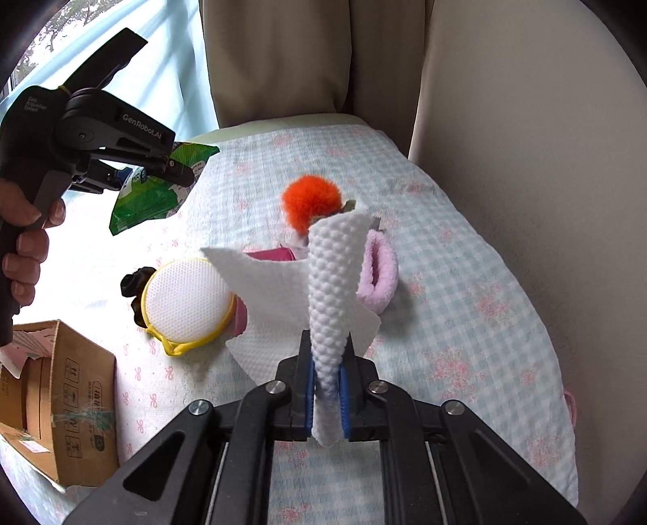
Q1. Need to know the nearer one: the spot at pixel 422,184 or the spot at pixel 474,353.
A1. That would be the spot at pixel 474,353.

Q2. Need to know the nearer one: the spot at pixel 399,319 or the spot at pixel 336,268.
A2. The spot at pixel 336,268 is in front.

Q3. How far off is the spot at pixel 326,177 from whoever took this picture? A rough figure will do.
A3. 376 mm from the camera.

